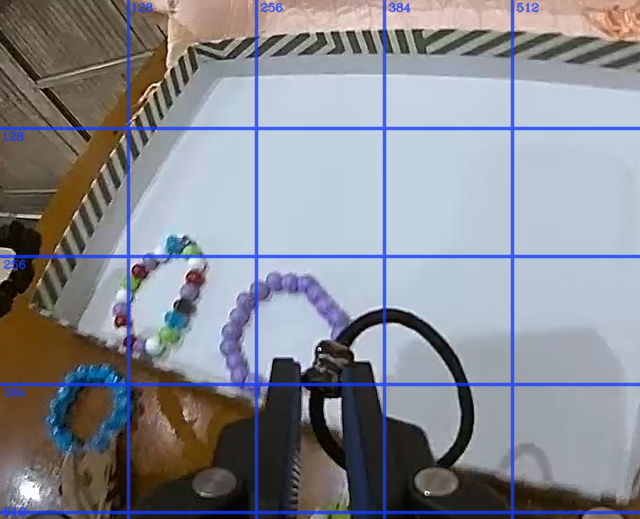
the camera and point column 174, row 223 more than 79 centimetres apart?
nope
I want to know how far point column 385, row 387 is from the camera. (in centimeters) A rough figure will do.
23
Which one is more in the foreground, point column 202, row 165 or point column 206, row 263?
point column 206, row 263
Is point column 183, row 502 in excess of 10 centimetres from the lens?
nope
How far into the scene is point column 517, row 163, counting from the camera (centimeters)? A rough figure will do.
27
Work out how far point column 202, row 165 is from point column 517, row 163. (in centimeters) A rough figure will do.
20
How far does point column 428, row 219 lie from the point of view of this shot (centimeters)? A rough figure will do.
27
